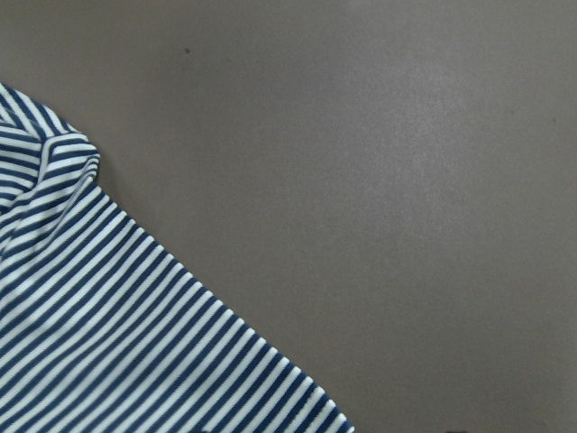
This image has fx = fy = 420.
**Report the depth value at the spot at pixel [461, 140]. [inches] Leave out the unit.**
8.1

**depth of the spot at pixel [489, 351]
[inches] Leave out the unit.**
7.1

**What's the depth of the spot at pixel [540, 207] in this frame, in inches? Leave out the unit.**
7.8

**What's the distance from my viewpoint to the spot at pixel [528, 70], in inches? Leave out the unit.**
8.5

